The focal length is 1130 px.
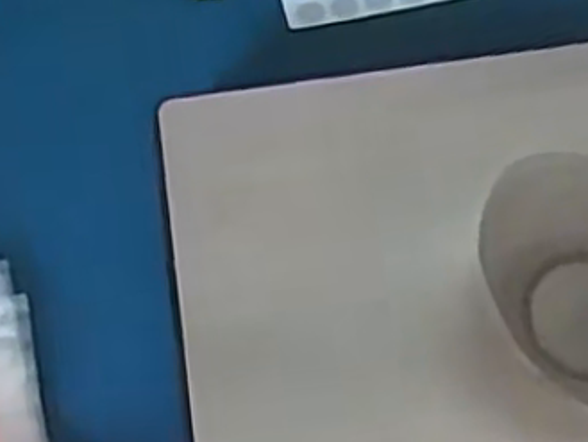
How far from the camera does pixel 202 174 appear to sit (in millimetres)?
334

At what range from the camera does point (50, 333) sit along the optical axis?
0.346m

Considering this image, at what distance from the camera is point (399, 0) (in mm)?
390

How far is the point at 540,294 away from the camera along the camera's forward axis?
318 mm

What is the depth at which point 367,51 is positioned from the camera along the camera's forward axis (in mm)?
386

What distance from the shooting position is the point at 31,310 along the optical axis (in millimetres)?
349

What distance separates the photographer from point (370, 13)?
0.389 m

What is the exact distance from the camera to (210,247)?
325mm
